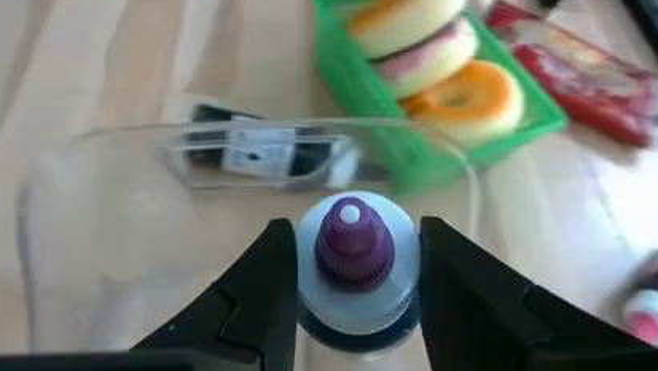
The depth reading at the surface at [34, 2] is 34.9 cm.
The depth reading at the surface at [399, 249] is 10.6 cm.
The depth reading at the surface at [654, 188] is 40.0 cm.
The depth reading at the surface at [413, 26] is 31.2 cm.
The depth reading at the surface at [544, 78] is 41.5 cm.
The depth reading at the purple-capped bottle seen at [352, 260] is 9.7 cm.
